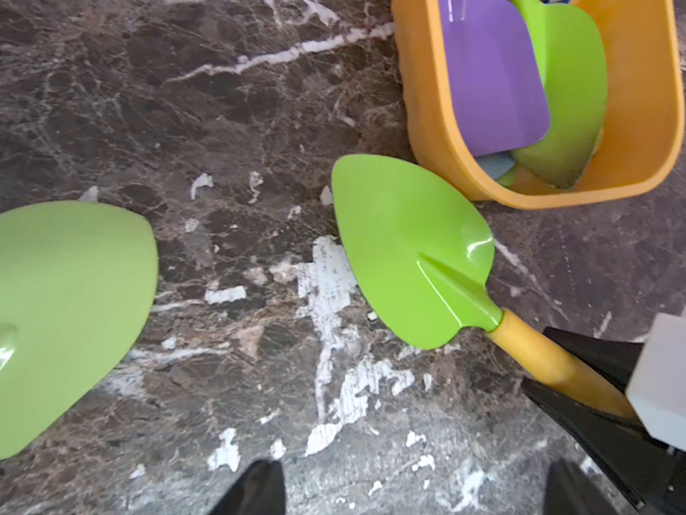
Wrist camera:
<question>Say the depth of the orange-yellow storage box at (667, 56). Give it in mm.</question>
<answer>231 mm.</answer>
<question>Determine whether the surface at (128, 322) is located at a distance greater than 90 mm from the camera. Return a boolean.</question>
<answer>True</answer>
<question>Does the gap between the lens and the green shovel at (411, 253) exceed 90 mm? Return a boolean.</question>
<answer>True</answer>
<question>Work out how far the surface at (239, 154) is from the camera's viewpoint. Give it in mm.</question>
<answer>233 mm.</answer>
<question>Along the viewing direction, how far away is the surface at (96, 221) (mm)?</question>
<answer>213 mm.</answer>
